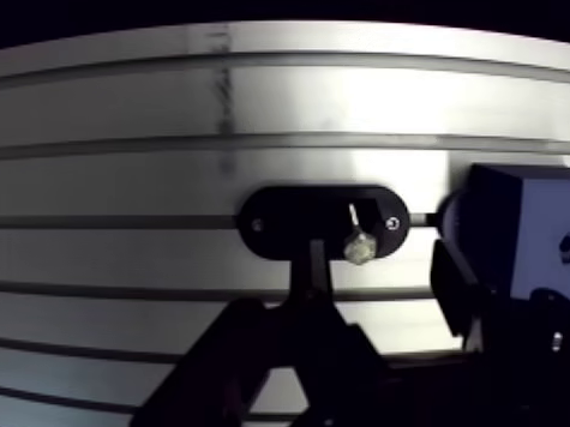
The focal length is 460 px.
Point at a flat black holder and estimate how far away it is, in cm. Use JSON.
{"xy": [274, 220], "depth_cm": 27.3}
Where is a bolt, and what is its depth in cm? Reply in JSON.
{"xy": [357, 240], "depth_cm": 23.6}
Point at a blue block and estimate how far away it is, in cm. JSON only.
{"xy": [538, 223], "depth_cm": 21.5}
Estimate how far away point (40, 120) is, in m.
0.268
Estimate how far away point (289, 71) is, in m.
0.266
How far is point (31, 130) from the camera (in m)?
0.269
